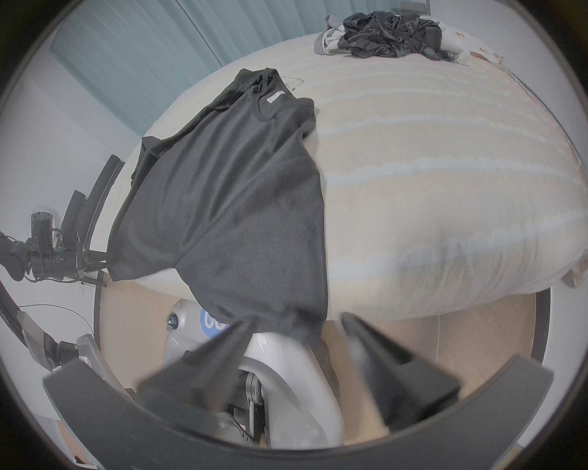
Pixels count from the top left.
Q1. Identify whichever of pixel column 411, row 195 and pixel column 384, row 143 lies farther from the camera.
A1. Pixel column 384, row 143, by depth.

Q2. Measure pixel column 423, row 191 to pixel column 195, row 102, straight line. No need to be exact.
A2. About 76 centimetres, straight-line.

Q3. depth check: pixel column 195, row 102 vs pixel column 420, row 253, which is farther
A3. Pixel column 195, row 102 is the farther one.

